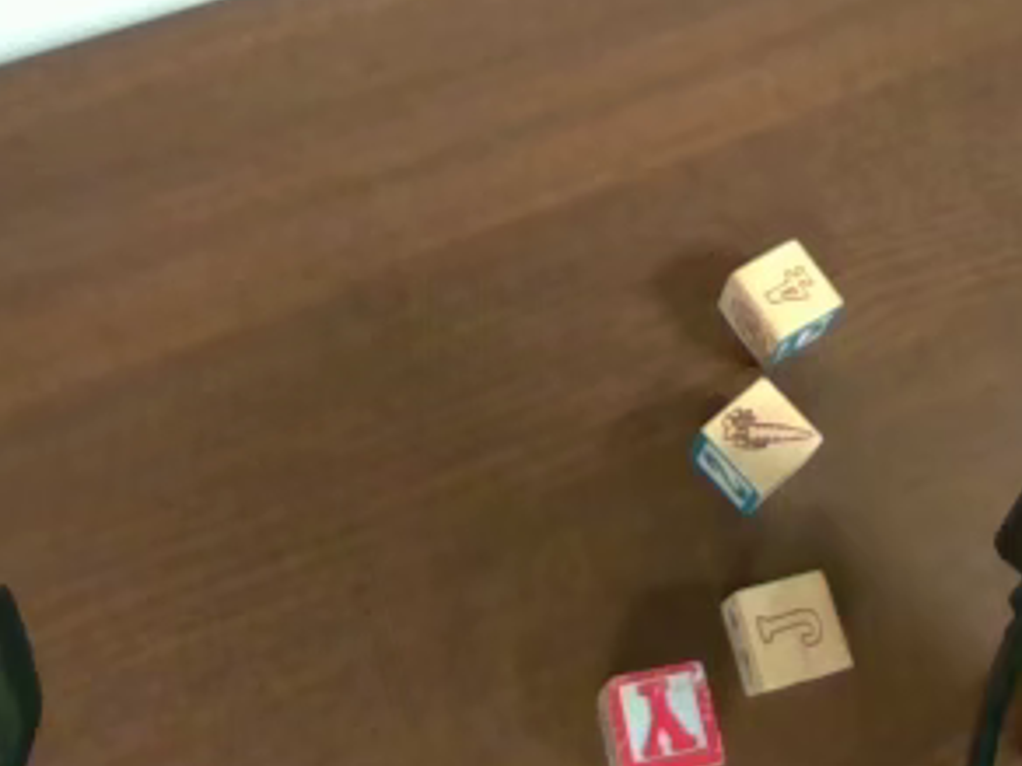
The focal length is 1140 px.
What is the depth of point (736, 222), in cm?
45.6
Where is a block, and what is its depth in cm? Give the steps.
Pixel: (785, 627)
Opposite edges: (732, 649), (839, 615)
Apparent span = √((839 − 732)² + (649 − 615)²) = 112 px
True span ≈ 3.5 cm
Distance from the camera = focal length × true span ÷ apparent span = 1140 × 3.5 ÷ 112 = 35.6 cm
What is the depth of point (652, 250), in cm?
44.7
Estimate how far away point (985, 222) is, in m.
0.465
